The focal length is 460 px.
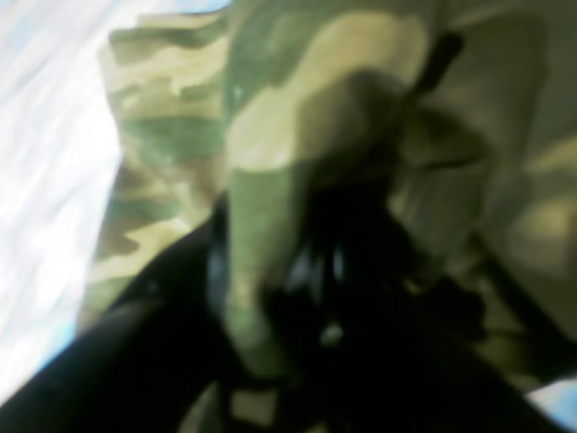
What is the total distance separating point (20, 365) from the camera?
0.327m

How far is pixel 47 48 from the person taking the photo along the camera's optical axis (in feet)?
1.171

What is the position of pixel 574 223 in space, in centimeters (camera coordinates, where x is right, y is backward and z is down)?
(10.0, -16.2, 0.3)

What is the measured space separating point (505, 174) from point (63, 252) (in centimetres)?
28.1

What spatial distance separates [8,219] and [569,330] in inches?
14.73

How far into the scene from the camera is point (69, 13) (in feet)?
1.149

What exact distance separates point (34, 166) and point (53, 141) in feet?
0.088

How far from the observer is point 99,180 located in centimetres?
30.8

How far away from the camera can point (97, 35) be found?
1.077ft

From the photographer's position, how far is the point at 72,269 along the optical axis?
311 mm

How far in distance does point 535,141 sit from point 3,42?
409 mm

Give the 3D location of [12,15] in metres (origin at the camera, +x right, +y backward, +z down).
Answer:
(-0.229, -0.386, -0.165)

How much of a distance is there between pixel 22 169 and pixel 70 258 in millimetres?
94

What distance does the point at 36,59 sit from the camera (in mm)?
362

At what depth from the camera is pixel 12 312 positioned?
1.113 ft

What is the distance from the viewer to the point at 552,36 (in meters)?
0.169

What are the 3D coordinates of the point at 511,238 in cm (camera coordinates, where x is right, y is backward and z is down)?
(8.1, -16.8, 0.8)
